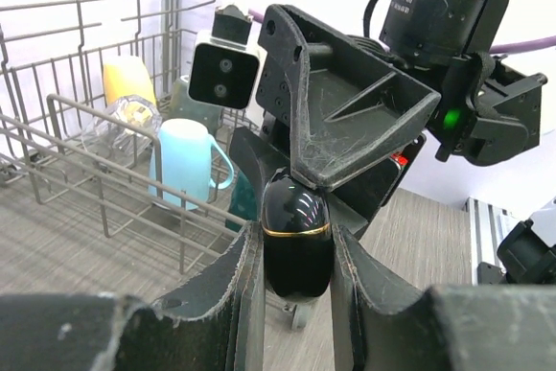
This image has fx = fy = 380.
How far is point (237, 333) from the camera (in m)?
0.073
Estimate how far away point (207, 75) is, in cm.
24.3
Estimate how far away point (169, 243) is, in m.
0.511
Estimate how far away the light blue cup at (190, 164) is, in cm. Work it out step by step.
Physical size ≈ 10.5 cm
Endpoints: (162, 124), (208, 189)
Size in the image = √((208 - 162)² + (189 - 124)²) = 80 px
Distance from the camera = focal length × physical size / size in the image = 380 × 10.5 / 80 = 49.9 cm
